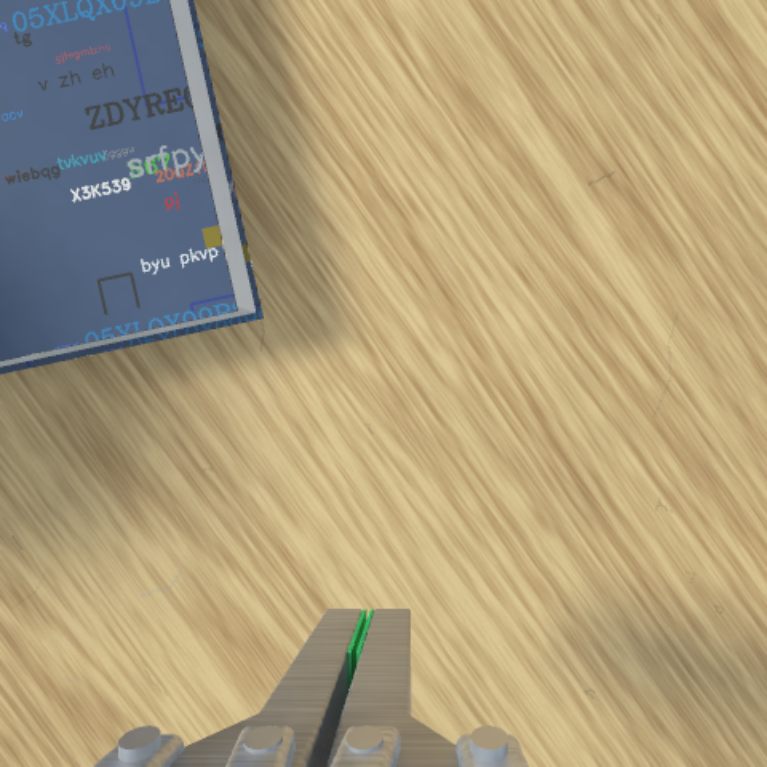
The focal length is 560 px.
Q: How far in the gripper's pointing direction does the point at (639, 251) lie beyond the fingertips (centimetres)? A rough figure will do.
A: ~5 centimetres
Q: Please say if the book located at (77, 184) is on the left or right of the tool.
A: Left
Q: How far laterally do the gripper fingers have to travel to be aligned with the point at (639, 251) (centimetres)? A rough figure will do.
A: Right: 7 centimetres
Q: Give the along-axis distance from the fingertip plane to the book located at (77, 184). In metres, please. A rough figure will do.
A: ~0.03 metres
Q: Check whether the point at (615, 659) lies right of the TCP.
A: Yes
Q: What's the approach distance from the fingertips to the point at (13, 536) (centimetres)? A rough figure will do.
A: ~5 centimetres
